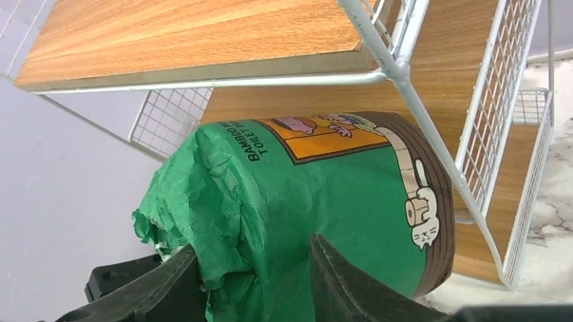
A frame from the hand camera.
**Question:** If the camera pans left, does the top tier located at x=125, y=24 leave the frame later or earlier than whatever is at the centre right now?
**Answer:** Later

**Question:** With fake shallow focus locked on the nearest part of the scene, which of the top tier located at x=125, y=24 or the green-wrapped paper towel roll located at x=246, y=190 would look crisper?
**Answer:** The green-wrapped paper towel roll

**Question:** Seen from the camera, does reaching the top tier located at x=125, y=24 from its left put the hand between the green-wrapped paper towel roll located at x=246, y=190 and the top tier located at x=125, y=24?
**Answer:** No

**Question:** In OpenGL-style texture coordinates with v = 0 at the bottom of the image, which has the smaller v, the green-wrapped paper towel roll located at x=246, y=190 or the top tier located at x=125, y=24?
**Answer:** The green-wrapped paper towel roll

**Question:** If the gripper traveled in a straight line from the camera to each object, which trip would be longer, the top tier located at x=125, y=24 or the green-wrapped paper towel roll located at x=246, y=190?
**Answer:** The top tier

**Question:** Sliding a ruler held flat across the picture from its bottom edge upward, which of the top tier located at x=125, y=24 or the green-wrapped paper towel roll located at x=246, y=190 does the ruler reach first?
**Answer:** The green-wrapped paper towel roll

